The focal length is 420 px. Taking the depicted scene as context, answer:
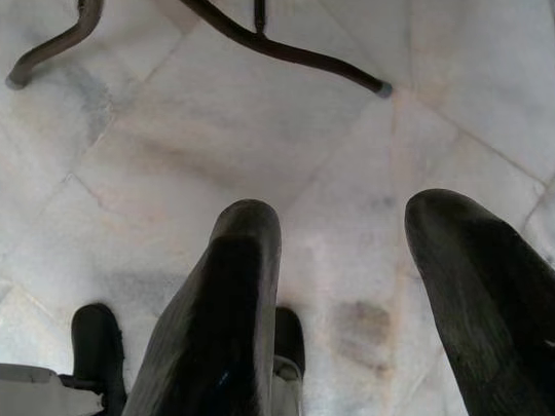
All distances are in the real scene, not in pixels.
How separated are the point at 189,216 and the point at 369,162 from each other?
30.8cm

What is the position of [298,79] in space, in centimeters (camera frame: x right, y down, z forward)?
(3.7, -21.7, 69.2)

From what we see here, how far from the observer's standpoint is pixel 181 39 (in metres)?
0.71

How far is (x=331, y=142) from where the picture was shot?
2.238 ft

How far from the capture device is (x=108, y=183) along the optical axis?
0.70m

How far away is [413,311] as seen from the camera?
650 millimetres

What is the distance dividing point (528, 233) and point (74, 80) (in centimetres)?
80.8

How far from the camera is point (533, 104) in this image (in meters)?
0.68

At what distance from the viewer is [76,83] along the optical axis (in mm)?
717

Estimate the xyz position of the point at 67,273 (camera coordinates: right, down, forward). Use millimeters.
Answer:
(-340, 106, 689)

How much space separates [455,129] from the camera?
2.217ft

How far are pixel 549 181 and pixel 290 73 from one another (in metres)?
0.47

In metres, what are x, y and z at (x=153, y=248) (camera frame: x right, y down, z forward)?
(-0.199, 0.065, 0.683)

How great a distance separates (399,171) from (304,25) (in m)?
0.30

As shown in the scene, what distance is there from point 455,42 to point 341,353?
557 mm

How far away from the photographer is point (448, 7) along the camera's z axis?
2.287 feet

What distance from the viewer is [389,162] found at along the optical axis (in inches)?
26.58

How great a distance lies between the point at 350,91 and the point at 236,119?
198 millimetres
